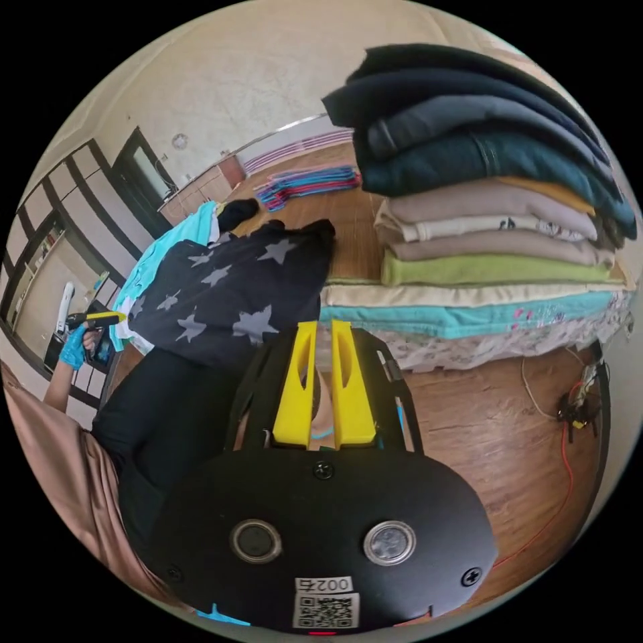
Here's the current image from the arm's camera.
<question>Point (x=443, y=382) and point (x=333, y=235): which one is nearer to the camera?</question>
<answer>I'd say point (x=333, y=235).</answer>
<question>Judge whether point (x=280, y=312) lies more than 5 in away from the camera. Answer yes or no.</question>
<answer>Yes.</answer>
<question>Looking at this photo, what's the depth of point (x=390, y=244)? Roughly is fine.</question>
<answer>10 in or so.</answer>
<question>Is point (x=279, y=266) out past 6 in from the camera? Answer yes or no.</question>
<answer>Yes.</answer>
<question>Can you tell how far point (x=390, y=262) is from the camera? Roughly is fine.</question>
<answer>About 10 in.</answer>
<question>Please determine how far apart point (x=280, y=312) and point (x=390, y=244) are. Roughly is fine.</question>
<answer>Approximately 8 in.</answer>
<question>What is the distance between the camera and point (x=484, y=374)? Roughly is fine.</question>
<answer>The depth is 25 in.</answer>
